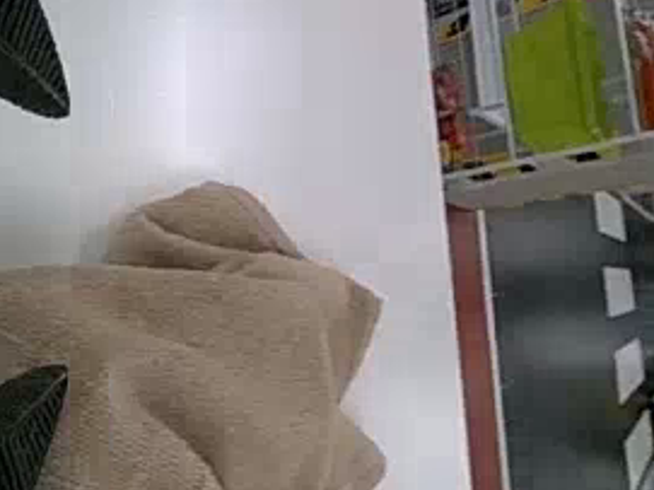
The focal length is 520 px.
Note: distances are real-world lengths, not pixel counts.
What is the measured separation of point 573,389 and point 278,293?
15.671ft

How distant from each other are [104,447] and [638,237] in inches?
402.01

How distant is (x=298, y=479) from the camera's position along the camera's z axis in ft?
0.808

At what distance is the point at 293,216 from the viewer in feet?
1.309

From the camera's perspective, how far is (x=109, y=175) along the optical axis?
0.277m

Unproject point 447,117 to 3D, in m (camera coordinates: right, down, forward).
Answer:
(0.355, -0.384, 1.607)

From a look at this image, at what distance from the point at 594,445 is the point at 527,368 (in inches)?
77.27

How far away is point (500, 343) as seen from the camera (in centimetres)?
316.0

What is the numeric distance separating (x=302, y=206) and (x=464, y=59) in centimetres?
193.0

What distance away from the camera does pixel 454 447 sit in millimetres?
563

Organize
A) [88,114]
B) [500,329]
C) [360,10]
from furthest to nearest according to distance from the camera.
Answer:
[500,329] → [360,10] → [88,114]

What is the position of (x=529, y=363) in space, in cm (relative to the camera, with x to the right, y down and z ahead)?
(131.4, 77.5, 357.4)

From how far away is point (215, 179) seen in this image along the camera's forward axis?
339 millimetres

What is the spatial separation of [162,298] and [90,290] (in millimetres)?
30

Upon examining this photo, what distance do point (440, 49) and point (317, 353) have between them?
2.239 m

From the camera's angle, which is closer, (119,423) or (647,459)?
(119,423)

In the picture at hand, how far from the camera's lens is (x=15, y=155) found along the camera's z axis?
0.773 ft

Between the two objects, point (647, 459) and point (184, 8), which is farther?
point (647, 459)

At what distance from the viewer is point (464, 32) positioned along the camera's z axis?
2213 mm

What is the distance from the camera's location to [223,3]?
0.380 meters

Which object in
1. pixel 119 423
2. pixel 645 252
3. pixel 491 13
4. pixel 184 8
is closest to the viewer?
pixel 119 423

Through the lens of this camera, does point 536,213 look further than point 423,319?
Yes

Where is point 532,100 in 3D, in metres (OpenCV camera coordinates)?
(0.527, -0.377, 1.411)
